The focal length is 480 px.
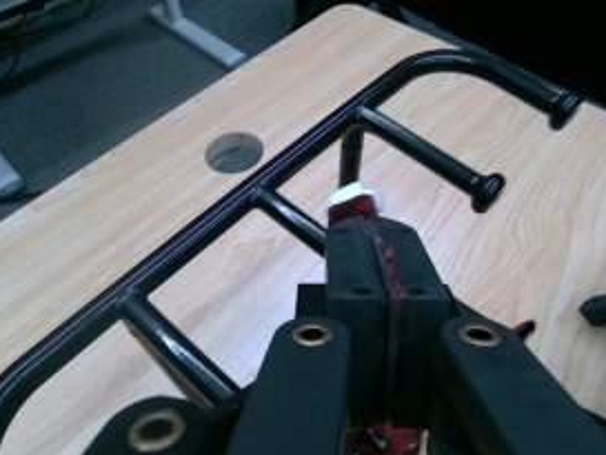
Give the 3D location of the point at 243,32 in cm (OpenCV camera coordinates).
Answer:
(-20.4, -66.9, 165.2)

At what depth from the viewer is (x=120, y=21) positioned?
171.3cm

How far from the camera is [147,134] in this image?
428 mm

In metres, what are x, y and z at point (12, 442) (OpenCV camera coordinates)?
(-0.168, 0.124, 0.279)

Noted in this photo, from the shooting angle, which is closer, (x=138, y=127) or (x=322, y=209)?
(x=322, y=209)

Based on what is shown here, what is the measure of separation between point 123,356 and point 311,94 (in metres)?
0.280

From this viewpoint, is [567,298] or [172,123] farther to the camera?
[172,123]

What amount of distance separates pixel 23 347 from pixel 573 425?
1.118 feet

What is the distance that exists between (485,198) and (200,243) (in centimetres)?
7.8

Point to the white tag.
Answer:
(354, 198)

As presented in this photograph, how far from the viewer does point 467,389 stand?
6.2 centimetres

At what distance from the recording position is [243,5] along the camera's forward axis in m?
1.750

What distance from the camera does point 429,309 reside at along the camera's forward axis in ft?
0.264

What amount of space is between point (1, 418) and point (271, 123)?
356 mm

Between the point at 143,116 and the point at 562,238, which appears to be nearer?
the point at 562,238

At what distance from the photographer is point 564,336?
0.978 ft

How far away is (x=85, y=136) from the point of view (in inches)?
53.58

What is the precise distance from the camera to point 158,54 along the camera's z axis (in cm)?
158.3
